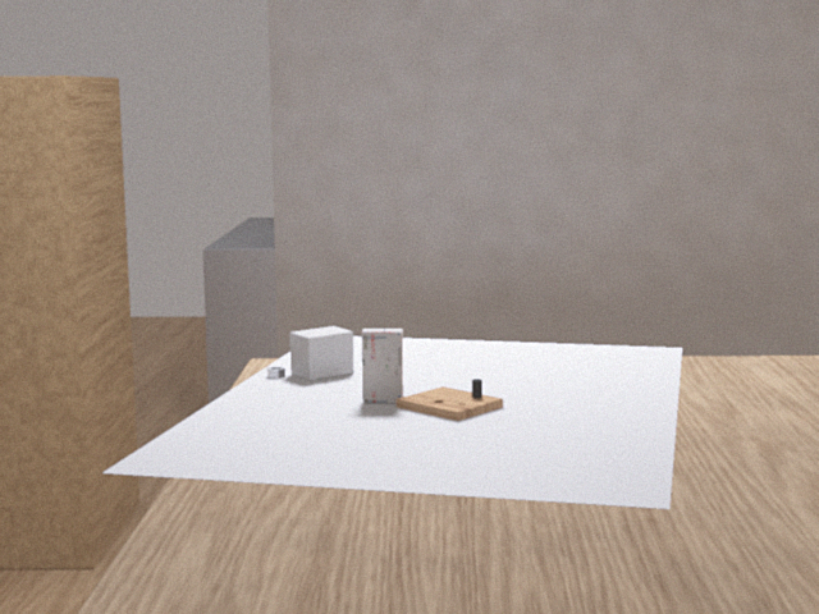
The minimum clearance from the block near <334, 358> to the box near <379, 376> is 9 centimeters.
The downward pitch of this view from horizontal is 10 deg.
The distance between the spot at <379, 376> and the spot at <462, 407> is 9 centimeters.
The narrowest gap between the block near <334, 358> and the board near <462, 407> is 12 centimeters.
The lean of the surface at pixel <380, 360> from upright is 0 deg.
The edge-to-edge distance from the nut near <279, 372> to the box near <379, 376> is 12 centimeters.
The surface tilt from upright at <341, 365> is 0 deg.
